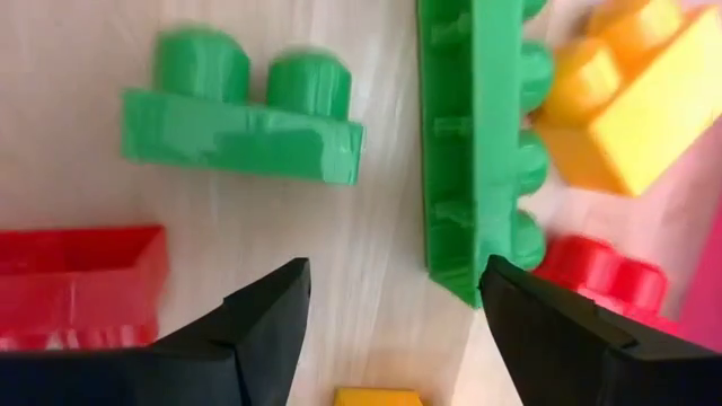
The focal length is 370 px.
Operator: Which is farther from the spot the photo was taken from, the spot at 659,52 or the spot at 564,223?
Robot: The spot at 564,223.
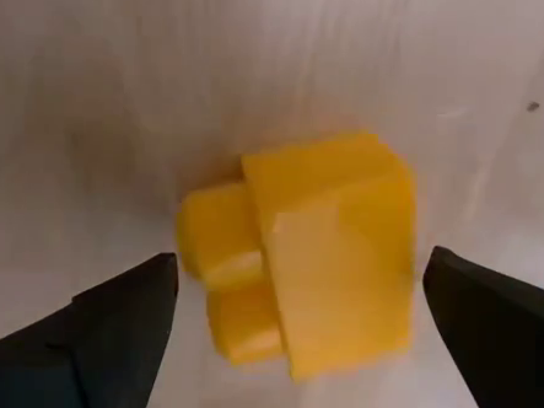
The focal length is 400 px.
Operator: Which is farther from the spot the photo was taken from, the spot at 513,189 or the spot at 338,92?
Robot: The spot at 513,189.
